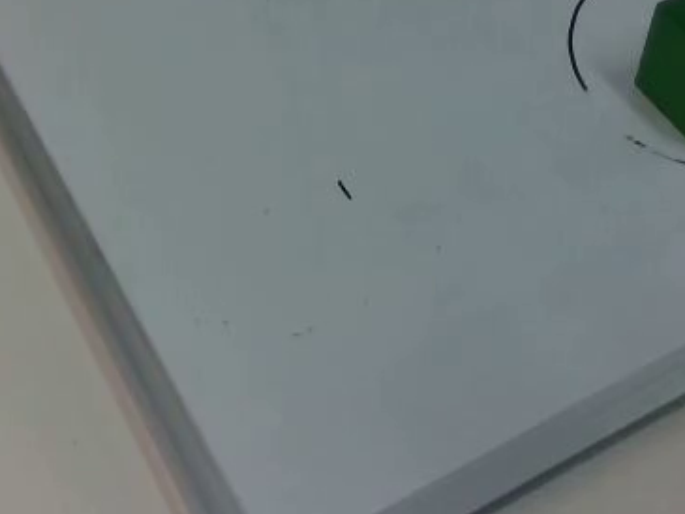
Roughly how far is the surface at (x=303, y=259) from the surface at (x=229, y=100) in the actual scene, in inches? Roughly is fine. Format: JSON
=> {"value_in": 4}
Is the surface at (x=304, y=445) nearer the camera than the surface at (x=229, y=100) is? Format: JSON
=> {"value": true}
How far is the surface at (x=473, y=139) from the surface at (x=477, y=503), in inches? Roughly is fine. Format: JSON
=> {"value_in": 7}
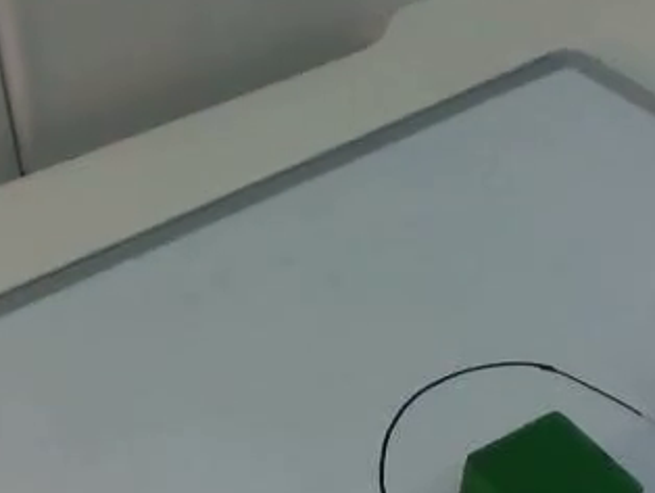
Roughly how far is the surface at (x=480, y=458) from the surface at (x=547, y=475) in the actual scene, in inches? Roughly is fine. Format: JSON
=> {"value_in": 1}
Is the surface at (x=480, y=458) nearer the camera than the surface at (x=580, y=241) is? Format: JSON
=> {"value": true}
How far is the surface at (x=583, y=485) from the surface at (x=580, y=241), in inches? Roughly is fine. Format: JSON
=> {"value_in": 9}
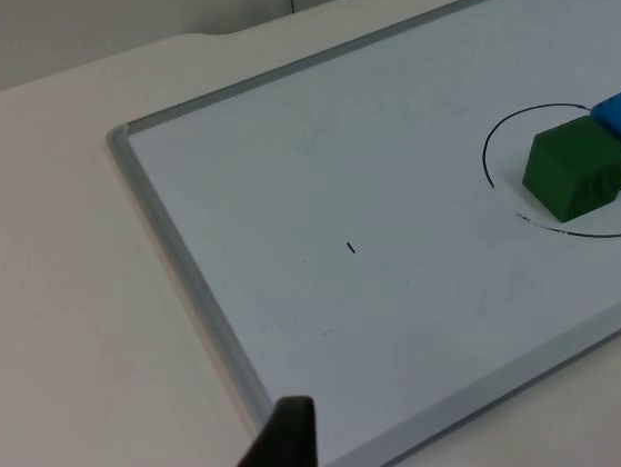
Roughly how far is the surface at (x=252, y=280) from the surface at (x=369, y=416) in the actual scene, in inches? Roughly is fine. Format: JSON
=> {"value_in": 5}
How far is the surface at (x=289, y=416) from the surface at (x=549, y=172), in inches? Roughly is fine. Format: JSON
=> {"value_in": 17}
